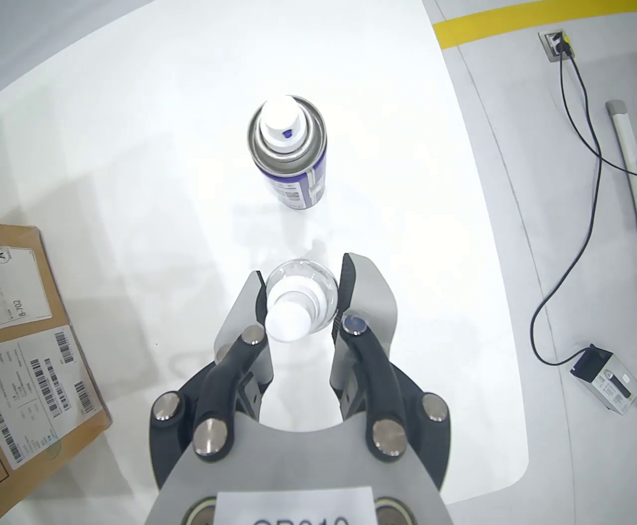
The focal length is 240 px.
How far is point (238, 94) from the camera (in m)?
0.216
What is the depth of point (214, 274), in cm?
22.7
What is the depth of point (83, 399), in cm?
23.4
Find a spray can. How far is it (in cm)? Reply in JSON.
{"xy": [286, 131], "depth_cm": 10.7}
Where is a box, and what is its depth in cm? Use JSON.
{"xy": [52, 407], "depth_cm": 20.4}
